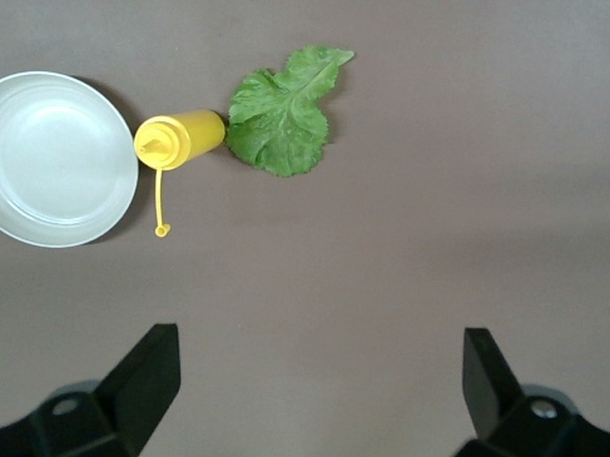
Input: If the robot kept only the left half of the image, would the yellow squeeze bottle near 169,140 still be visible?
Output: Yes
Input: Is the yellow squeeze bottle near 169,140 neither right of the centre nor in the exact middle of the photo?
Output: Yes
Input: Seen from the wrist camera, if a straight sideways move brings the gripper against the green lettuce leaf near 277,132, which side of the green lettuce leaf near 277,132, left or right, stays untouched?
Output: Left
